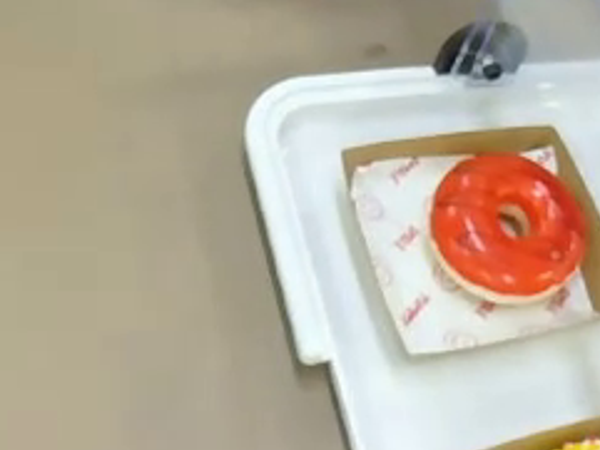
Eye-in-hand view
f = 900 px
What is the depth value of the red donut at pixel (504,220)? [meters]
0.509 m or so.

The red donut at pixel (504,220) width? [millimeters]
Something like 89 mm.

